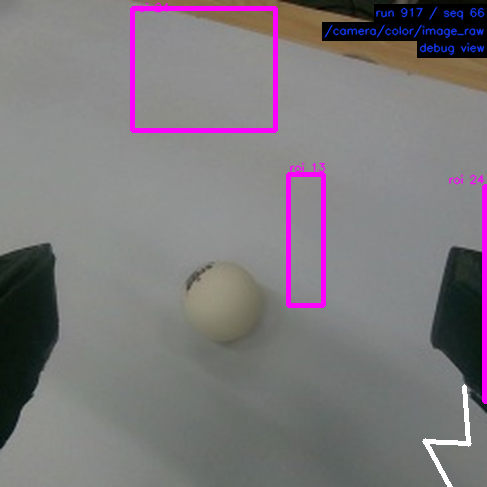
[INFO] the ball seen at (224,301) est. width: 3.9 centimetres
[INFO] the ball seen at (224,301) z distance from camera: 20.8 centimetres
